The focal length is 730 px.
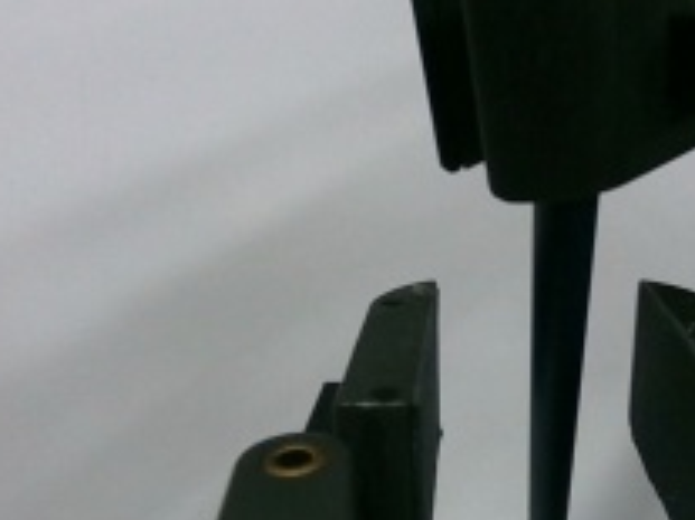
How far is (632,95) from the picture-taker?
0.07m

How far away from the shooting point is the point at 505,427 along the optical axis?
23.8 cm

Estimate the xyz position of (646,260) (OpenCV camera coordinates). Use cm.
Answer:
(13.5, 0.0, 31.4)

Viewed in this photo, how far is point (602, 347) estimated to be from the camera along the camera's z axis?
27.1cm

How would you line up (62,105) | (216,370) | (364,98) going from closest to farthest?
(216,370)
(62,105)
(364,98)

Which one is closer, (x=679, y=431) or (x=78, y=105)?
(x=679, y=431)

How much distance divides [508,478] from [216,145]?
0.604 ft

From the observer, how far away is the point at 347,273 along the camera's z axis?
0.28m

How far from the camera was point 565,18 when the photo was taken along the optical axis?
0.212ft

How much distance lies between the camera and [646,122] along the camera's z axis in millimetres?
73

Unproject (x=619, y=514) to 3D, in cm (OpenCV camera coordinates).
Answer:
(8.7, 8.2, 21.9)

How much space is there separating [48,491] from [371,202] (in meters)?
0.16

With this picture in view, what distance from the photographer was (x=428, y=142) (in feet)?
1.15

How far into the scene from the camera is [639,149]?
0.243 feet

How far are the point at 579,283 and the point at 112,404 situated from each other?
17.9 cm

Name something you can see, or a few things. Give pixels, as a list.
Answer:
- thin black handle [559,394]

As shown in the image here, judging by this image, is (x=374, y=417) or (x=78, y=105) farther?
(x=78, y=105)

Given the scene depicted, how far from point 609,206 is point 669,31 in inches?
11.18
